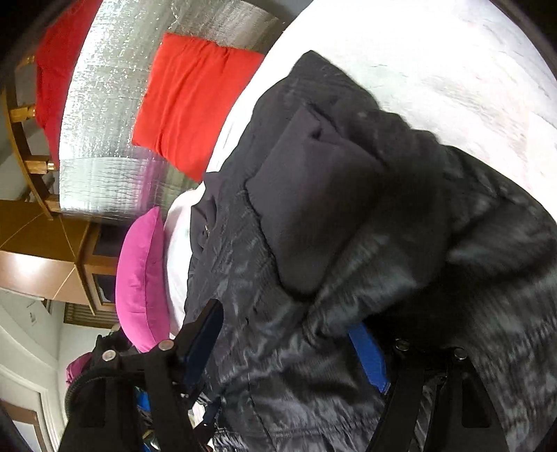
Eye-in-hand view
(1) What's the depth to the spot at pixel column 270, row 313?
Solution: 126 millimetres
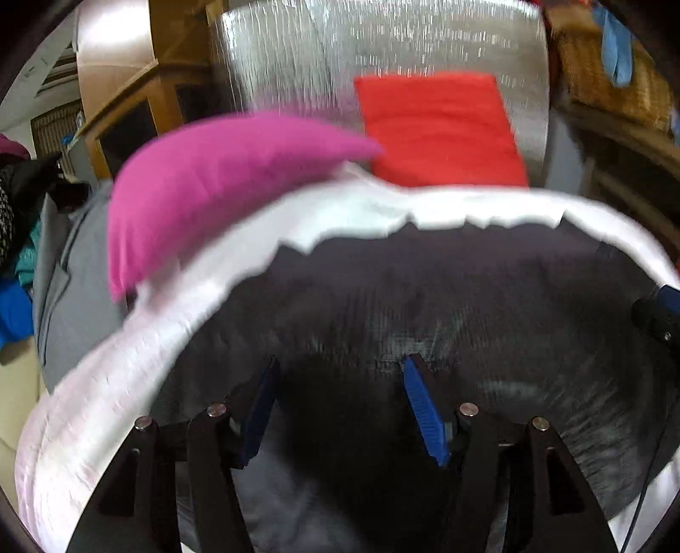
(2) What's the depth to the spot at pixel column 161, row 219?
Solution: 224 millimetres
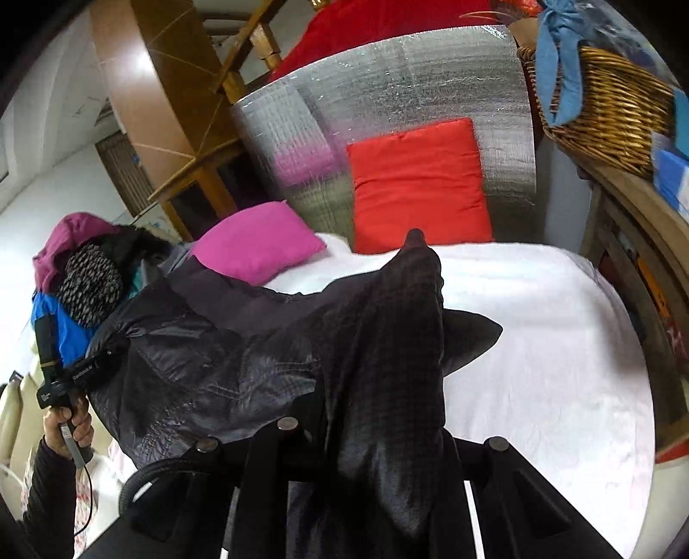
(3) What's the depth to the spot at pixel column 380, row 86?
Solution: 563 millimetres
